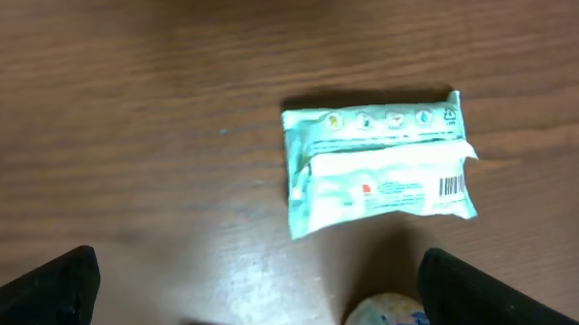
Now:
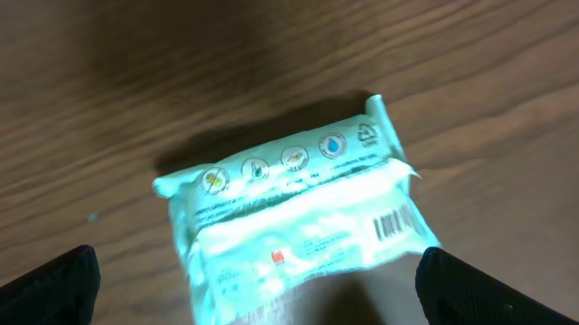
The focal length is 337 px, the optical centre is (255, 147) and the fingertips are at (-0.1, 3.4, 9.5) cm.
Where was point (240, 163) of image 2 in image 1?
[355, 114]
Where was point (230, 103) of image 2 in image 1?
[348, 69]
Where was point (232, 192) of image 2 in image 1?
[345, 133]
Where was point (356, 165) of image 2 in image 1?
[436, 137]
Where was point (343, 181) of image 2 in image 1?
[425, 145]
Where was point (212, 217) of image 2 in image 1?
[326, 148]
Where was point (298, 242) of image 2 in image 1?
[384, 182]
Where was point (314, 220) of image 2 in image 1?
[398, 168]
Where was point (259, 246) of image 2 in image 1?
[355, 177]
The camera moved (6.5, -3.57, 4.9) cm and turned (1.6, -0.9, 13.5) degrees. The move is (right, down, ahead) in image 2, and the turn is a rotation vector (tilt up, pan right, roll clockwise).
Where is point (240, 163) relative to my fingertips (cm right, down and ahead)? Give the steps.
In image 1: (355, 114)
Lens distortion: small
Without the rotation = (355, 114) rotated by (-1.6, 0.9, -13.5) degrees = (351, 100)
Disparity in x = 351 - 240 = 111 px
Pixels from centre = 351 - 255 = 96 px
Depth = (focal length * move right - pixels from centre * move ahead) / disparity = (337 * 6.5 - 96 * 4.9) / 111 = (2190.5 - 470.4) / 111 = 1720.1 / 111 = 15.5 cm
Right of the camera = (x - centre x) * depth / focal length = (240 - 255) * 15.5 / 337 = -0.7 cm
Down from the camera = (y - centre y) * depth / focal length = (163 - 147) * 15.5 / 337 = 0.7 cm
From the fingertips = (right, down, depth) - fingertips = (-0.7, 0.7, 15.5) - (-0.1, 3.4, 9.5) = (-0.6, -2.7, 6.0) cm
Between the fingers? no
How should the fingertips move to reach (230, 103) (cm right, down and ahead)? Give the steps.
In image 1: (348, 69)
Lens distortion: small
Without the rotation = (348, 69) rotated by (-1.6, 0.9, -13.5) degrees = (333, 58)
Disparity in x = 333 - 230 = 103 px
Pixels from centre = 333 - 255 = 78 px
Depth = (focal length * move right - pixels from centre * move ahead) / disparity = (337 * 6.5 - 78 * 4.9) / 103 = (2190.5 - 382.2) / 103 = 1808.3 / 103 = 17.6 cm
Right of the camera = (x - centre x) * depth / focal length = (230 - 255) * 17.6 / 337 = -1.3 cm
Down from the camera = (y - centre y) * depth / focal length = (103 - 147) * 17.6 / 337 = -2.3 cm
From the fingertips = (right, down, depth) - fingertips = (-1.3, -2.3, 17.6) - (-0.1, 3.4, 9.5) = (-1.2, -5.7, 8.1) cm
Between the fingers? no
